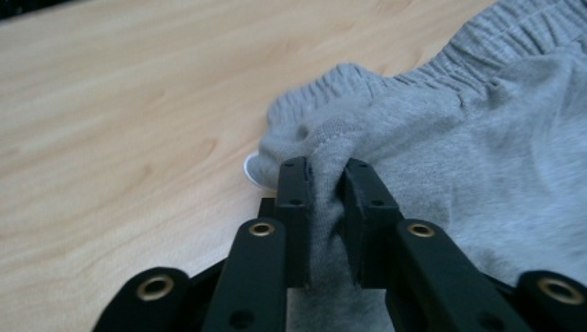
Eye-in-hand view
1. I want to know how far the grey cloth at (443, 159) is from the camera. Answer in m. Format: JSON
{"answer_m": 0.155}
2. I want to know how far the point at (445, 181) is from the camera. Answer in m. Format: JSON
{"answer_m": 0.147}
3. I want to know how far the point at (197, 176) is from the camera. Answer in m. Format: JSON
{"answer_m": 0.178}
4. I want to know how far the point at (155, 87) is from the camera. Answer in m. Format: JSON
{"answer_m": 0.222}
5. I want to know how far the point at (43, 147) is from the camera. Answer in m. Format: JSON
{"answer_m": 0.196}
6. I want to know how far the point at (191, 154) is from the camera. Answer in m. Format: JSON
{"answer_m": 0.187}
